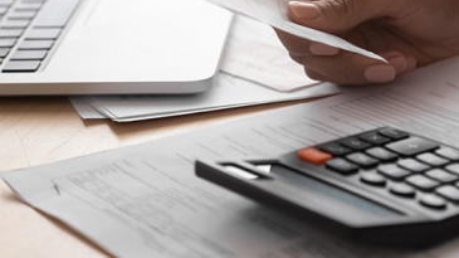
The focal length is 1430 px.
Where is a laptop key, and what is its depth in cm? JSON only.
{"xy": [60, 6], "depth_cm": 97.1}
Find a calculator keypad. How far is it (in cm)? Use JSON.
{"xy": [416, 168], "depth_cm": 68.0}
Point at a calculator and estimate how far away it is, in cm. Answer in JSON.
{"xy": [384, 188], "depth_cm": 66.2}
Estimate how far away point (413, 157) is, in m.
0.694
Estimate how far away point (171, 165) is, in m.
0.727
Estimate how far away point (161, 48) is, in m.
0.886
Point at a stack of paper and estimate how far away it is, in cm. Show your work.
Position in the image: (229, 82)
Endpoints: (81, 115), (337, 87)
Size in pixels = sqrt((337 - 81)**2 + (115 - 87)**2) = 258 px
True size ~ 15.5 cm
Depth = focal length * true size / size in pixels = 1430 * 15.5 / 258 = 85.9 cm
